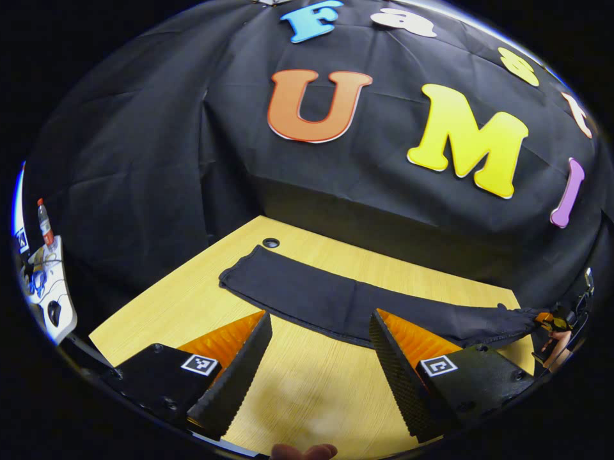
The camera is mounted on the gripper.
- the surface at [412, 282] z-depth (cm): 28
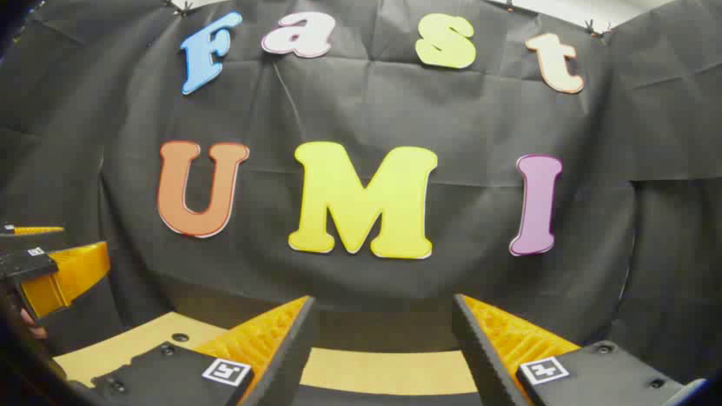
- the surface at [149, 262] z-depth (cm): 72
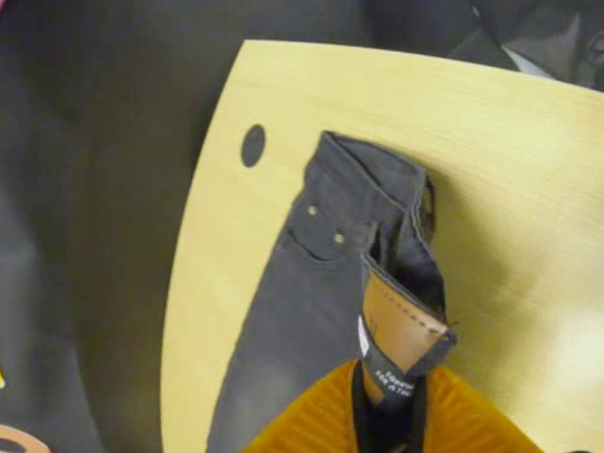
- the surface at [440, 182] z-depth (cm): 26
